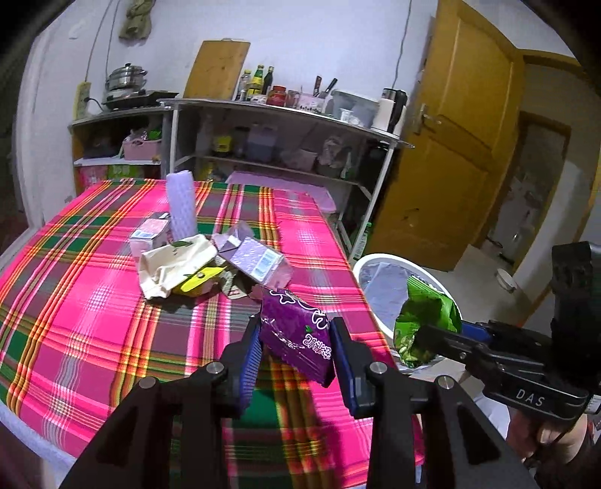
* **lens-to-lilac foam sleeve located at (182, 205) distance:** 23.7 cm.
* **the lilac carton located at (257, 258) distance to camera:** 23.1 cm.
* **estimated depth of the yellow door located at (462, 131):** 90.6 cm.
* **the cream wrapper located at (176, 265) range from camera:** 21.1 cm.
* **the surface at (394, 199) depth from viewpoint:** 118.0 cm.
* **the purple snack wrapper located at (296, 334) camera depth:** 10.9 cm.
